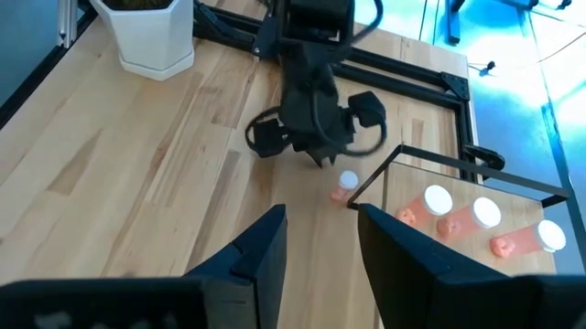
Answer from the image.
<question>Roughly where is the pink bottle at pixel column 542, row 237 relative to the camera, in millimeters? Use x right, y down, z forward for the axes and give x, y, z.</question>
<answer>(220, 66, 264)</answer>
